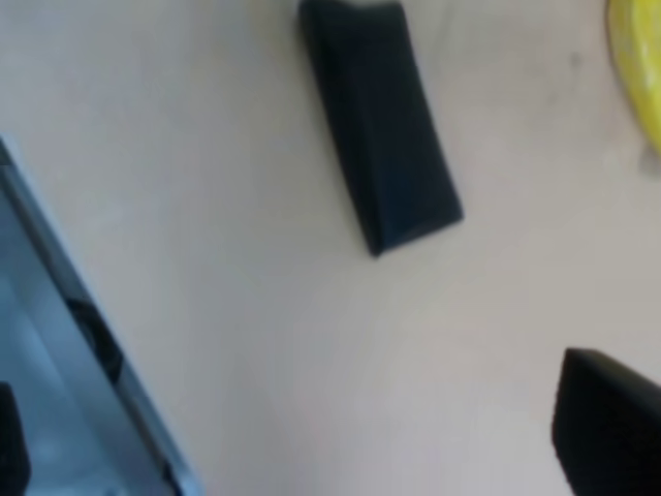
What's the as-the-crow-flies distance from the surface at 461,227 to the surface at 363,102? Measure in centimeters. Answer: 10.8 centimeters.
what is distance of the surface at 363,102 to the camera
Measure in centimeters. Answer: 42.2 centimeters.
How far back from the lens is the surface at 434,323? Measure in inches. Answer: 16.9 inches.
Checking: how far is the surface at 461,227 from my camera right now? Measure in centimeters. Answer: 43.6 centimeters.
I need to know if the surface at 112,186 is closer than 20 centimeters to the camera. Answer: No.
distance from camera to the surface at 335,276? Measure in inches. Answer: 16.7 inches.
